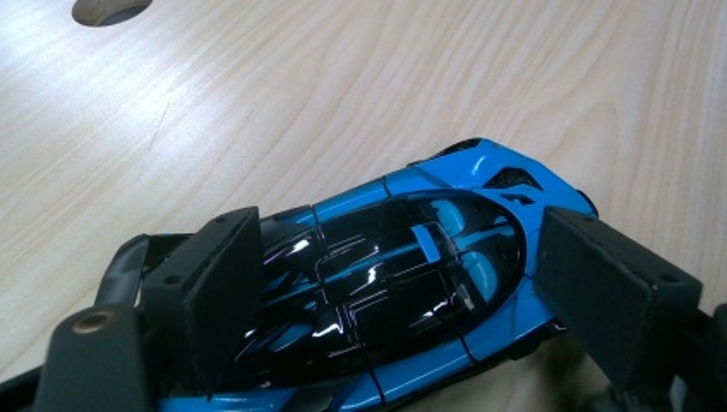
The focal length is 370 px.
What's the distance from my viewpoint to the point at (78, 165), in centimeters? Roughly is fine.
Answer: ~16 cm.
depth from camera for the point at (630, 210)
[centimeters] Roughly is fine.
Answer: ~14 cm.
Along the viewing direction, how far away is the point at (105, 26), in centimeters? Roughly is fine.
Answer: ~21 cm.
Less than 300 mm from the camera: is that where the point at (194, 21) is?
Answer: Yes.
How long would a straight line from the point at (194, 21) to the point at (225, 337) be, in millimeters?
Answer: ~204 mm.
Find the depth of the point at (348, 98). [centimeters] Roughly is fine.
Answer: ~17 cm.
